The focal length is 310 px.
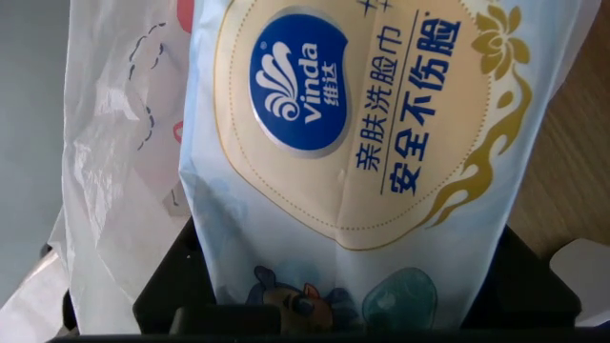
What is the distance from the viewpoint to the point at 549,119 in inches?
7.48
